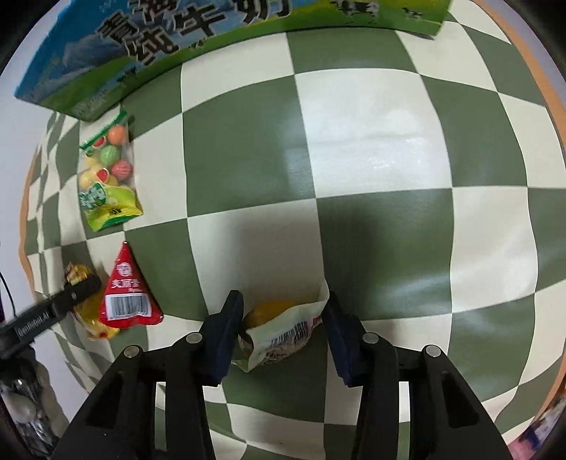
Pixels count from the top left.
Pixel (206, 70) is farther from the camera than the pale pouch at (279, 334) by 1.1 inches.
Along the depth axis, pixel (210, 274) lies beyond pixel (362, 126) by 1.2 inches.
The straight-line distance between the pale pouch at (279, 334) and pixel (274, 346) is 0.3 inches.
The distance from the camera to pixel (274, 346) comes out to 3.8 inches.
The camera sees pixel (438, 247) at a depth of 4.0 inches.
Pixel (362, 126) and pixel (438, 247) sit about 3.2 inches from each other.
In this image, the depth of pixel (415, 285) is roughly 4.2 inches.
